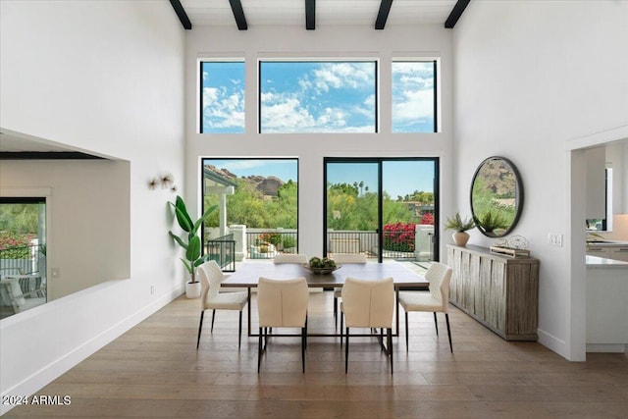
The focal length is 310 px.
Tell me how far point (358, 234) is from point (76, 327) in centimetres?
438

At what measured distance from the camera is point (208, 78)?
6.06 metres

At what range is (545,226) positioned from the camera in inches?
137

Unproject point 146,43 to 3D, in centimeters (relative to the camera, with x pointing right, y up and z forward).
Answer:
(-236, 233, 443)

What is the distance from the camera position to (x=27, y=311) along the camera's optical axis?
8.82 feet

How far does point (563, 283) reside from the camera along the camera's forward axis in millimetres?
3182

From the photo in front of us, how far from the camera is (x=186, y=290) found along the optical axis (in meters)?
5.36

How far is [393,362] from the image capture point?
3066 millimetres

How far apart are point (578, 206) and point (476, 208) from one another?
176 cm

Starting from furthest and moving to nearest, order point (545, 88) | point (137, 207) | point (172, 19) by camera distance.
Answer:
point (172, 19)
point (137, 207)
point (545, 88)

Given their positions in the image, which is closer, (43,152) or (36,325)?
(36,325)

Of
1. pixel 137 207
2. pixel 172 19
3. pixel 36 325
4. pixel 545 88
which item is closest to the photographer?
pixel 36 325

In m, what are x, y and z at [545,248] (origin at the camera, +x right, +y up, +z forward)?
(2.55, -0.43, 3.47)

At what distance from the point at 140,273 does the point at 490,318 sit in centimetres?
453

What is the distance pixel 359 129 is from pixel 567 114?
3360 mm

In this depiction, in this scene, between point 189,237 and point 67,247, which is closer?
point 67,247

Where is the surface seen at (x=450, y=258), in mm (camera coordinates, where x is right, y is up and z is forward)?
(2153, -772, 4949)

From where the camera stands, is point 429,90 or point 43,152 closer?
point 43,152

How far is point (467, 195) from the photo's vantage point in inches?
207

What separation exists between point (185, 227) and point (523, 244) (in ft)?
16.0

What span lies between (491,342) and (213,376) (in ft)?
9.78

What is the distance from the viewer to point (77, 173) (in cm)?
391

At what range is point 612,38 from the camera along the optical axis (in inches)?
104
